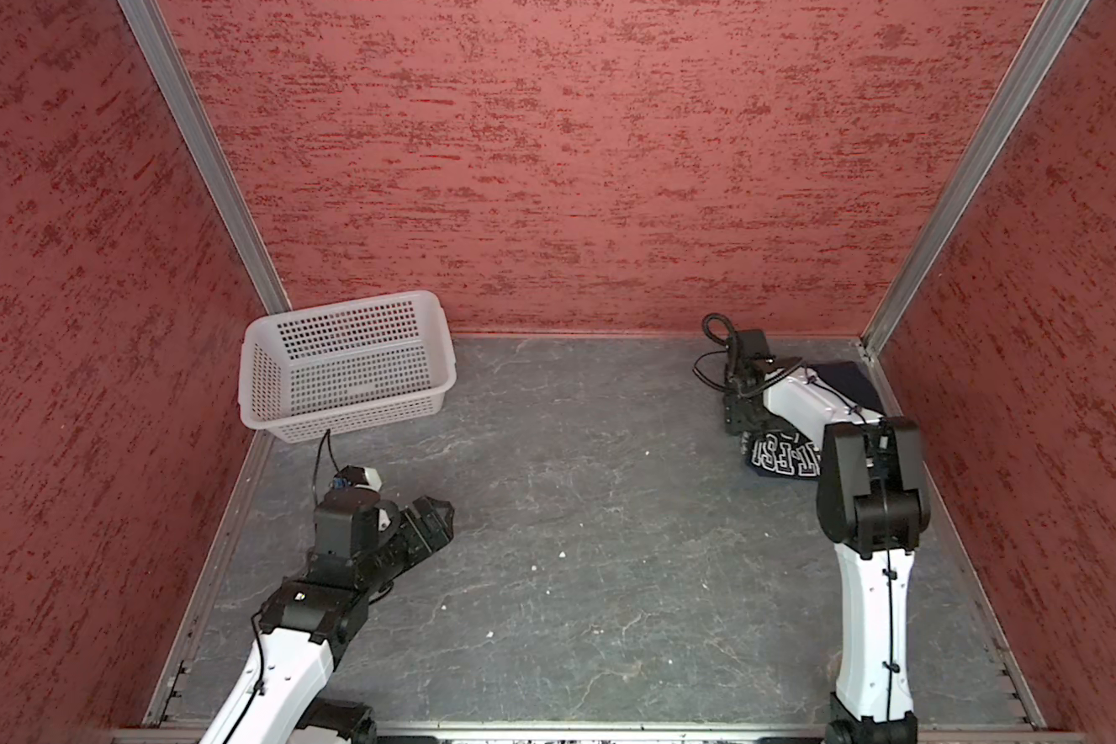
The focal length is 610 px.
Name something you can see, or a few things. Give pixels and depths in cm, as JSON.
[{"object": "white plastic laundry basket", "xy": [312, 372], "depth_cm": 116.8}]
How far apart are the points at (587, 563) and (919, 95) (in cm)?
85.7
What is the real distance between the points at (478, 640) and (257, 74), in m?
0.867
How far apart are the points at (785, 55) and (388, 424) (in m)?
0.840
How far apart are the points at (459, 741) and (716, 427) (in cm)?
65.3
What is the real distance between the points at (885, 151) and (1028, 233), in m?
0.240
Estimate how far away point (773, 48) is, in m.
0.844
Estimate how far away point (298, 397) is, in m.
1.133
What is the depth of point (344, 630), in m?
0.576
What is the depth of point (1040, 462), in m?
0.853
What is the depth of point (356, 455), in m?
1.057
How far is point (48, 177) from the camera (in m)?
0.672
